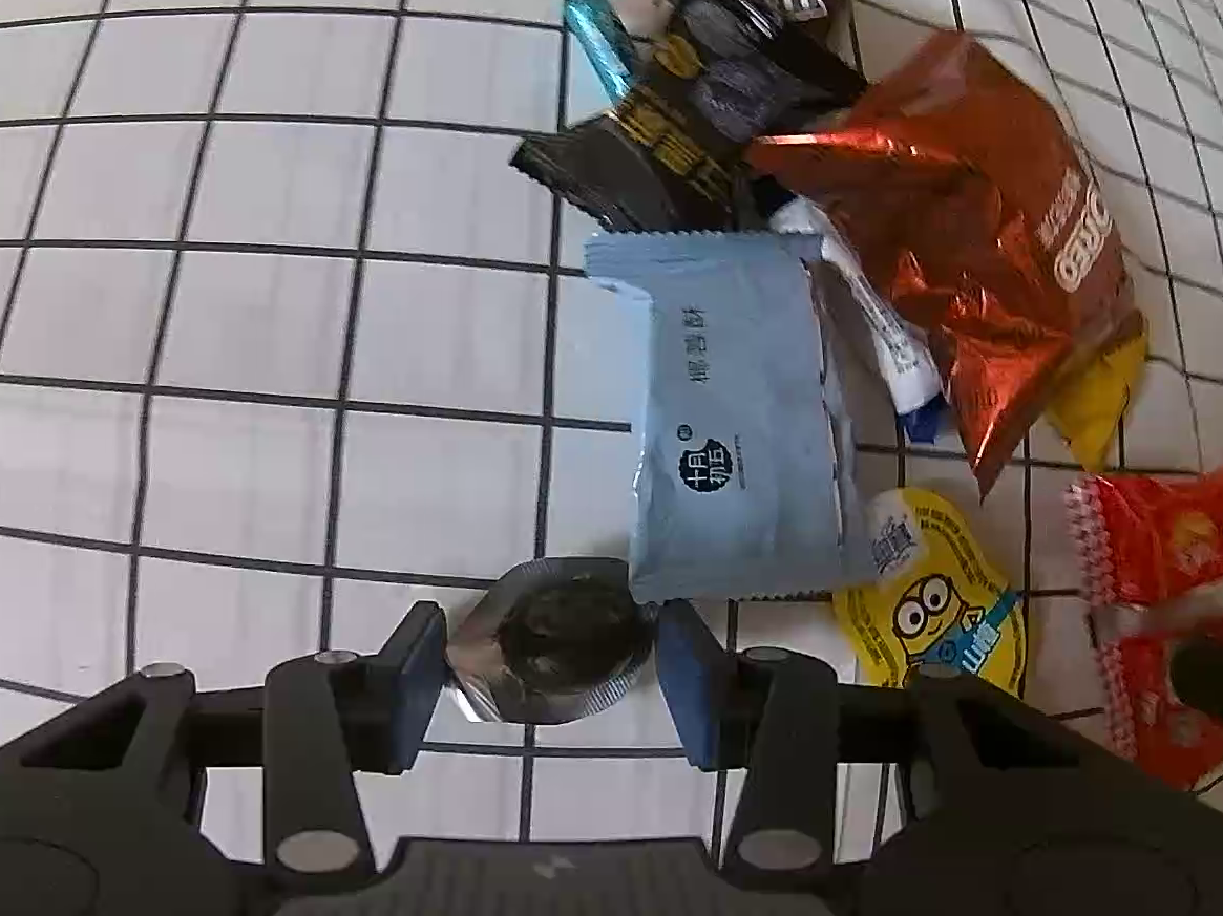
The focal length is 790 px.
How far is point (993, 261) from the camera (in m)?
0.143
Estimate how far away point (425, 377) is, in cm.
18.1
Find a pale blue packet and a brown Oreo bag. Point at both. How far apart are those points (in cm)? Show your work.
Pale blue packet: pixel (737, 405), depth ≈ 16.9 cm
Brown Oreo bag: pixel (967, 226), depth ≈ 14.5 cm
Gap in the image plane ≈ 5.9 cm
Depth gap = 16.9 − 14.5 = 2.4 cm
Distance = √(gap in the image plane² + depth gap²) = √(5.9² + 2.4²) = 6.4 cm
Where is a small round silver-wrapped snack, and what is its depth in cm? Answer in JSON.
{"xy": [559, 653], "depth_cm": 14.8}
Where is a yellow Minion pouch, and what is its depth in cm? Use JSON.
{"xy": [936, 604], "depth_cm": 17.8}
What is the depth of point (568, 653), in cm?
14.9
